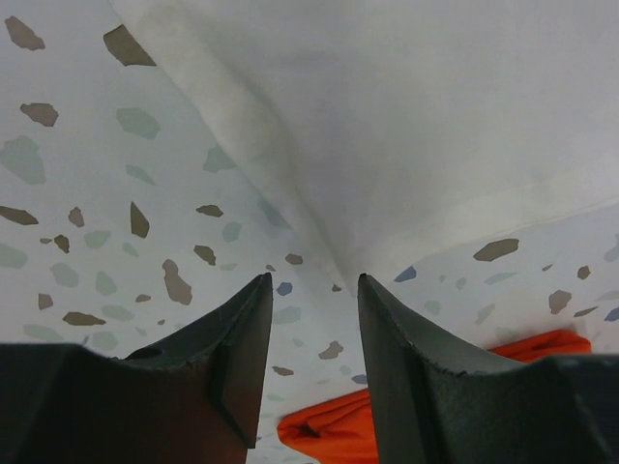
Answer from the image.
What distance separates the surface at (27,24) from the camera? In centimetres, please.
11.0
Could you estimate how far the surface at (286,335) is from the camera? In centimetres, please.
21.4
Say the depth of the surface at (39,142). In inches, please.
5.2
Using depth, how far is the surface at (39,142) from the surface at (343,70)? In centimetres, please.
11.0
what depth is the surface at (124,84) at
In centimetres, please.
12.2
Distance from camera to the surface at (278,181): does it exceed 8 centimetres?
yes
